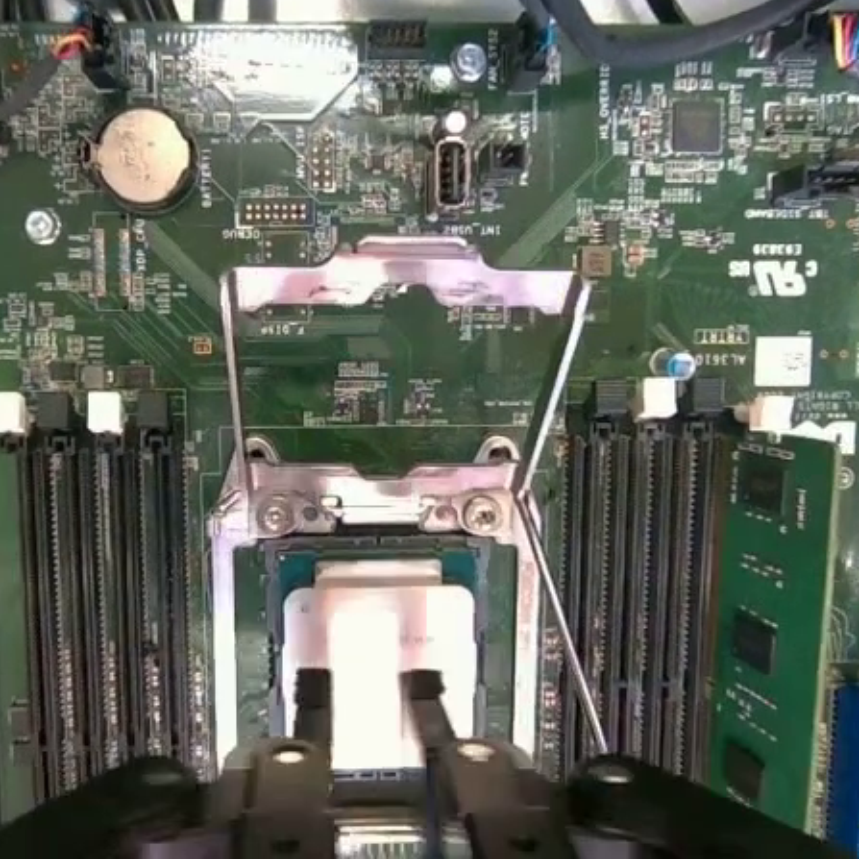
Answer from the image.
Operator: Would the coin battery at column 147, row 152 make it through a 5 cm-wide passage?
Robot: Yes.
Operator: If I'm looking through this camera, how far away is the thin locking lever at column 565, row 631? I need it in centimetres. Roughly is fine. Reply in plain English.
Robot: I'd say 18 cm.
Operator: Give me the direct distance from the green card at column 767, row 610 to the coin battery at column 147, row 152. I need it in centimetres. Roughly is fine. Reply in plain English.
Robot: It's about 16 cm.
